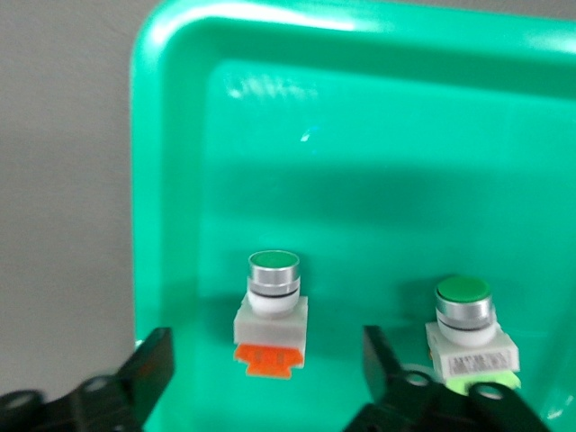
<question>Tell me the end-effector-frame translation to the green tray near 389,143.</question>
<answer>5.9 cm to the right, 9.9 cm up, 1.5 cm forward</answer>
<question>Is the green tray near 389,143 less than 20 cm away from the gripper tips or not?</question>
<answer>Yes</answer>
